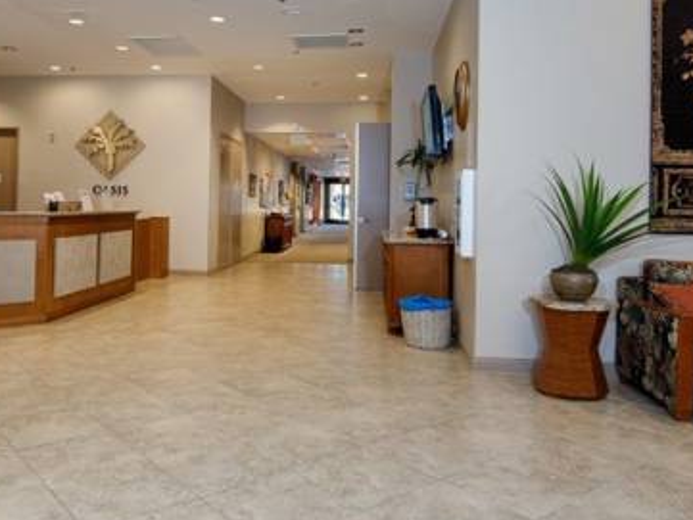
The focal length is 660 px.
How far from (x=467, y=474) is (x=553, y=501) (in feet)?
1.14

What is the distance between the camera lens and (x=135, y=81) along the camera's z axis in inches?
371

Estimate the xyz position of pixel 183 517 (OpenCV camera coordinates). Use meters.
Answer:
(-0.62, 0.94, 2.47)

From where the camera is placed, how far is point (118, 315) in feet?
20.9

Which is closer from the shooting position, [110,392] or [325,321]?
[110,392]

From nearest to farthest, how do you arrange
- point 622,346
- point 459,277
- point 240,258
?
point 622,346 → point 459,277 → point 240,258

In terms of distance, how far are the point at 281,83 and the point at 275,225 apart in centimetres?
542

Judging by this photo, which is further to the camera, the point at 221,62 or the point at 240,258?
the point at 240,258

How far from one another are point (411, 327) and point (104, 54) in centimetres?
549

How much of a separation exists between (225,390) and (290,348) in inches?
51.3

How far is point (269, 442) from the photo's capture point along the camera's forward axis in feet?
10.8

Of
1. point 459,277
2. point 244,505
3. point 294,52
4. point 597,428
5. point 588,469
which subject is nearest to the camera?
point 244,505

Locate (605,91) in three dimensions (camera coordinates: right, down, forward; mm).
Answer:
(1724, -1189, 4839)

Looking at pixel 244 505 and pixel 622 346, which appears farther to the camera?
pixel 622 346

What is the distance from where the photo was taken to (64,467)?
9.16 feet

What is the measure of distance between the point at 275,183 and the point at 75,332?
12616 millimetres

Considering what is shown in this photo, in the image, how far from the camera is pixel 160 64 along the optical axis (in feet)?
28.6

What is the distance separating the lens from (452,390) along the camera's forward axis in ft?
14.5

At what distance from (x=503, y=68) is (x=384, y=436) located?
8.98ft

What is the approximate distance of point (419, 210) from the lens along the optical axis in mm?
6611

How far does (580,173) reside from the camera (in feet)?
15.9

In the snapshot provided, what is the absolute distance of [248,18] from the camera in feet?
21.8

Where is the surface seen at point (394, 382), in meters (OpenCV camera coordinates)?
(0.26, 0.77, 4.51)
